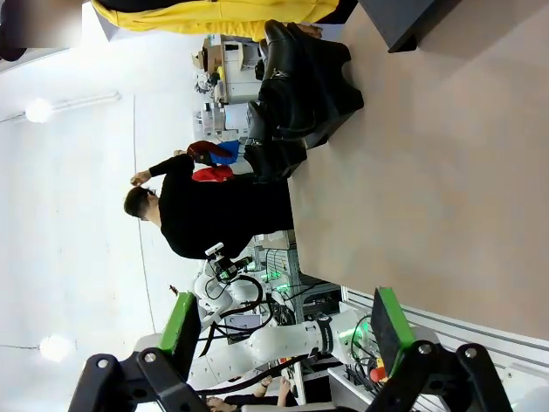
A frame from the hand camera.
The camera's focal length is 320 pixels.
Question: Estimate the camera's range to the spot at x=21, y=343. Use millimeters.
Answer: It's about 3840mm away.

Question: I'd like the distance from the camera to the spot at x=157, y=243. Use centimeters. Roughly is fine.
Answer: Roughly 485cm from the viewpoint.

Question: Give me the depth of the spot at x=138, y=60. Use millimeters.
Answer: The spot at x=138, y=60 sits about 4295mm away.

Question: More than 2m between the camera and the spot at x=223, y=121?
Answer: Yep.

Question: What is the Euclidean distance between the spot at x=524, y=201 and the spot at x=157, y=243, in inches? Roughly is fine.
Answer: Just about 201in.

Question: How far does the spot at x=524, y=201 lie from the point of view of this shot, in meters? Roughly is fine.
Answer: The depth is 0.27m.

